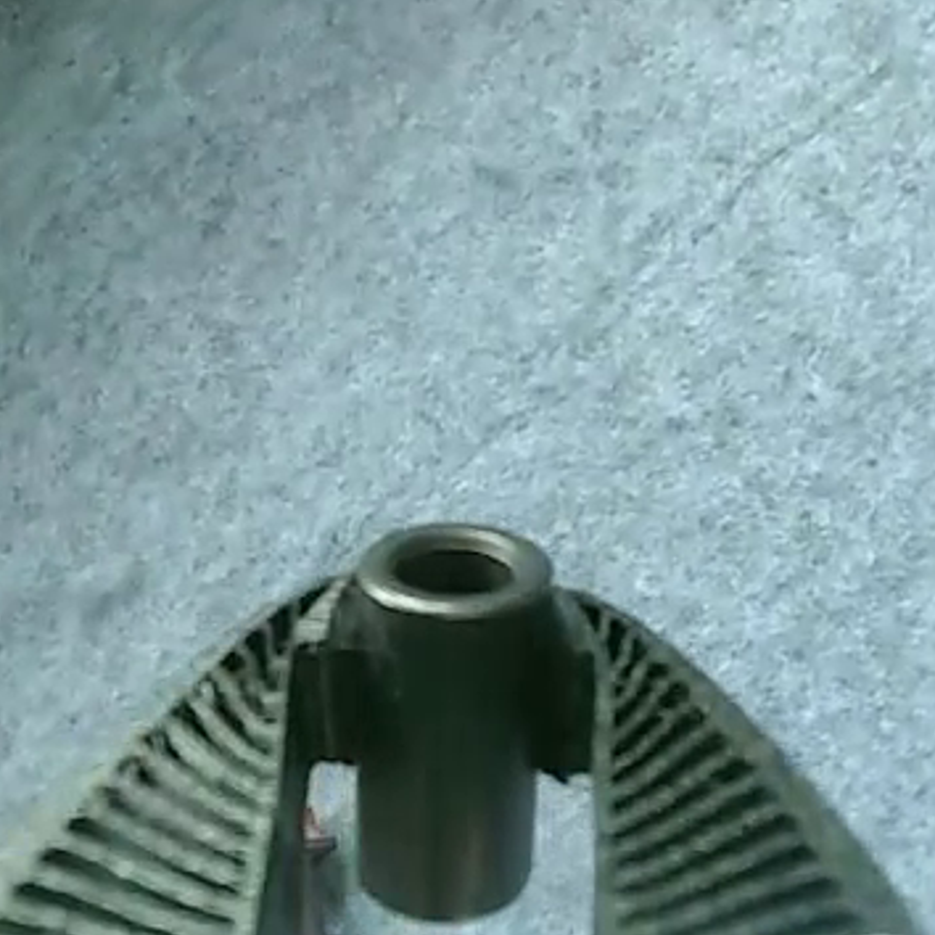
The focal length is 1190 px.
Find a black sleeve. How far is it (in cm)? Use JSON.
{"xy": [442, 730], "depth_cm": 11.0}
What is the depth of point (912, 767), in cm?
19.8
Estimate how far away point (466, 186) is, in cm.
27.6
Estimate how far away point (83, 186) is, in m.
0.318
